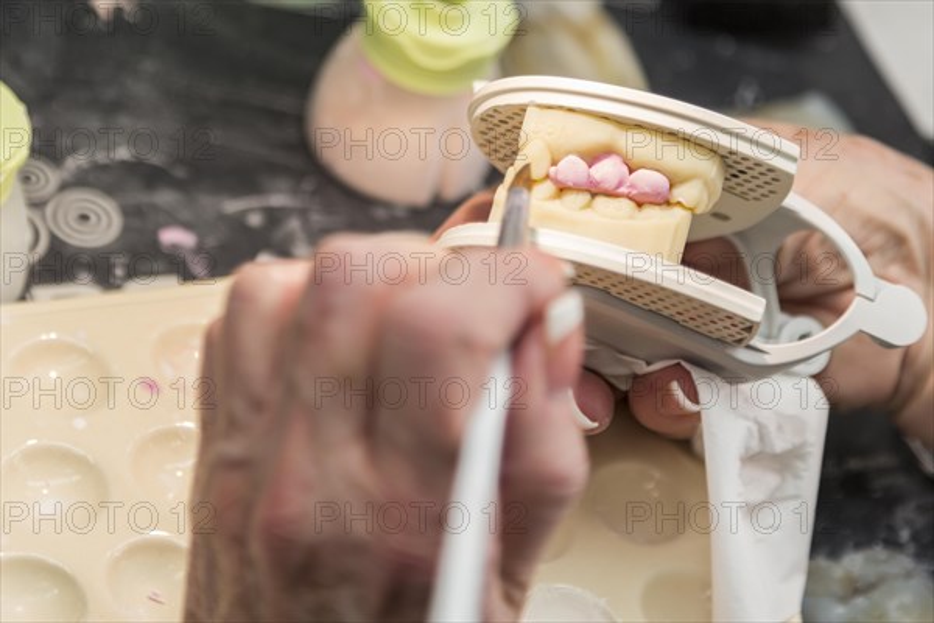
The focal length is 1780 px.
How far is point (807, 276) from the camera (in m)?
0.572
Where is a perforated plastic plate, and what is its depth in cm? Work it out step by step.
Pixel: (649, 111)
Opposite edges: (478, 92), (793, 179)
Size in pixels = sqrt((793 - 478)^2 + (179 - 92)^2) = 327 px
Physical size ≈ 8.6 cm
Depth = focal length * physical size / size in pixels = 1780 * 8.6 / 327 = 46.8 cm
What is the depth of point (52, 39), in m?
0.659
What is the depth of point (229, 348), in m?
0.378
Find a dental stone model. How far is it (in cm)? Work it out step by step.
Pixel: (615, 181)
Opposite edges: (519, 159), (715, 203)
Size in pixels = sqrt((715 - 519)^2 + (203 - 159)^2) = 201 px
Physical size ≈ 5.3 cm
Depth = focal length * physical size / size in pixels = 1780 * 5.3 / 201 = 46.9 cm
